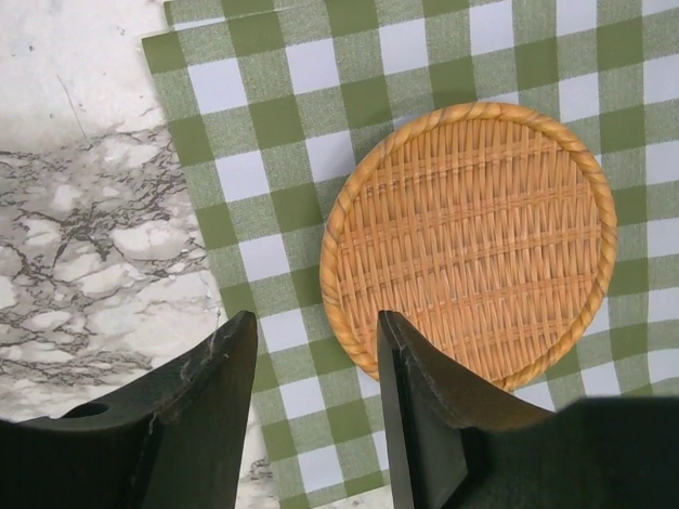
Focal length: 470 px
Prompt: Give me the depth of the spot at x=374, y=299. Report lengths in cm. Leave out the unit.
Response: 27.4

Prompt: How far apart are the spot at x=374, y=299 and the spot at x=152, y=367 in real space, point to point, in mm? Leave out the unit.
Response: 141

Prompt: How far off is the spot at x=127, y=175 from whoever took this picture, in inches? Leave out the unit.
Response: 9.9

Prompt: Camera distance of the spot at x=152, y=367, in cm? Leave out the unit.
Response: 28.3

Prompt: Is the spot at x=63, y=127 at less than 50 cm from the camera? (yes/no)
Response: yes

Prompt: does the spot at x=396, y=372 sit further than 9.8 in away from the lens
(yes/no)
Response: no

